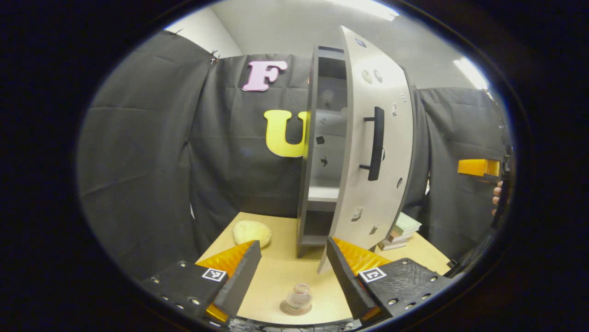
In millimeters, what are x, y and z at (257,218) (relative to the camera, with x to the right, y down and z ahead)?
(-222, 359, 846)

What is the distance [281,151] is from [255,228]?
1.625 feet

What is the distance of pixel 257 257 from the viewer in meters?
0.128

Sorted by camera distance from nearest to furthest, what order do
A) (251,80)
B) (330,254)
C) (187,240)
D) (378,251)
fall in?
1. (330,254)
2. (378,251)
3. (187,240)
4. (251,80)

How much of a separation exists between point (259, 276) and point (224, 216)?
63.7cm

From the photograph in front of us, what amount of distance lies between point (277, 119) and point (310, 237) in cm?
73.9

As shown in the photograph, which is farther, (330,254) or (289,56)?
(289,56)

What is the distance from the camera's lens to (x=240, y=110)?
2.720 feet

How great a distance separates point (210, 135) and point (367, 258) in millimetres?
989

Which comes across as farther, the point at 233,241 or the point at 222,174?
the point at 222,174

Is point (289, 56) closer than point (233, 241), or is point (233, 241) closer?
point (233, 241)

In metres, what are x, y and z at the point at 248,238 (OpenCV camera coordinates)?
(-0.190, 0.338, 0.539)

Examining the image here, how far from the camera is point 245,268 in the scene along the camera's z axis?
8.9cm

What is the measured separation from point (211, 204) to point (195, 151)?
1.380 feet

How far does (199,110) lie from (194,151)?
1.053ft

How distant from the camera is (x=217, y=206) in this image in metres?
0.889

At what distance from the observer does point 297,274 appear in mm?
426

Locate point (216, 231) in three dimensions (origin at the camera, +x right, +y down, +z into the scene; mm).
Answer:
(-603, 564, 930)

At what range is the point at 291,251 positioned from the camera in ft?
1.879

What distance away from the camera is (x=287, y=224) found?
2.664ft

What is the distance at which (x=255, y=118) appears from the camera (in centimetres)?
83.8

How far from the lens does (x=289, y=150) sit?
846 millimetres

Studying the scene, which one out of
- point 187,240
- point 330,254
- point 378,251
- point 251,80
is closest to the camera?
point 330,254
